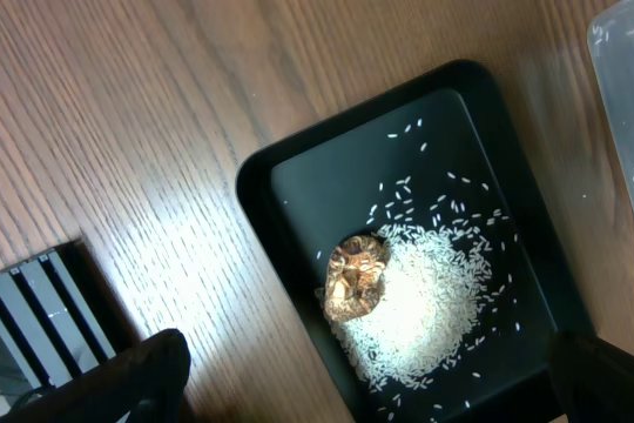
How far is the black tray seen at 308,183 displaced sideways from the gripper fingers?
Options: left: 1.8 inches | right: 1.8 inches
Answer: left: 1.8 inches
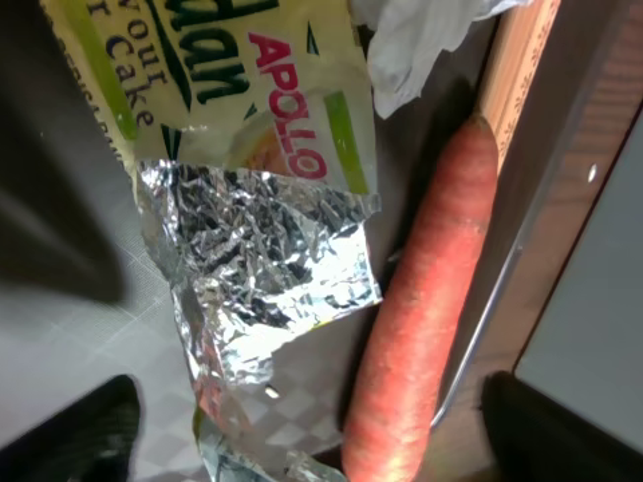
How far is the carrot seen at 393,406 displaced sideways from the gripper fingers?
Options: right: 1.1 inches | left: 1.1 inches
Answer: right: 1.1 inches
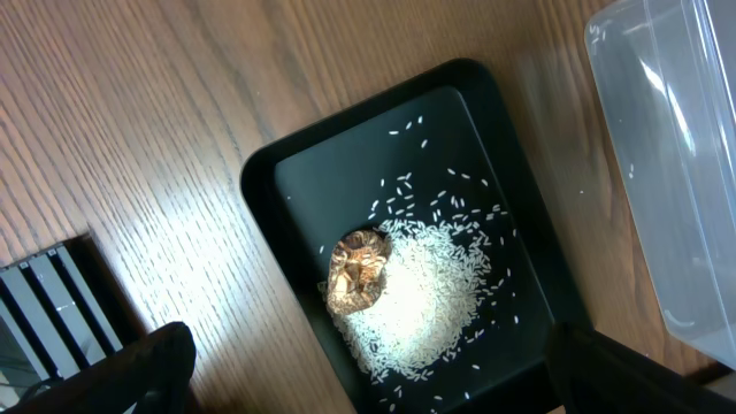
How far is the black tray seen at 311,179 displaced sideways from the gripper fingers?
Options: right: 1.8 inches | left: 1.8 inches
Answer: left: 1.8 inches
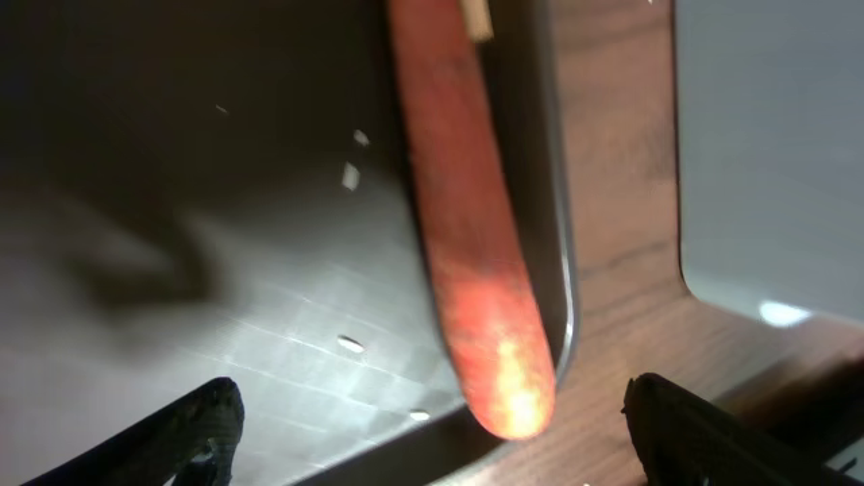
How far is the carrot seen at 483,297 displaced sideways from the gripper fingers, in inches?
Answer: Right: 0.5 inches
